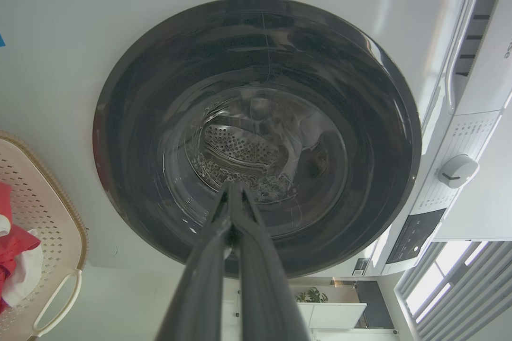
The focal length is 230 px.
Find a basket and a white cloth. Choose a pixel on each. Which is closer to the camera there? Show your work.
Basket: pixel (9, 162), depth ≈ 33.6 cm
White cloth: pixel (22, 282), depth ≈ 39.4 cm
Depths: 33.6 < 39.4
Closer to the camera: basket
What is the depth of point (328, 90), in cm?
28.2
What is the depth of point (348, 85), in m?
0.27
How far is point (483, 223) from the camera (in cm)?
45.4
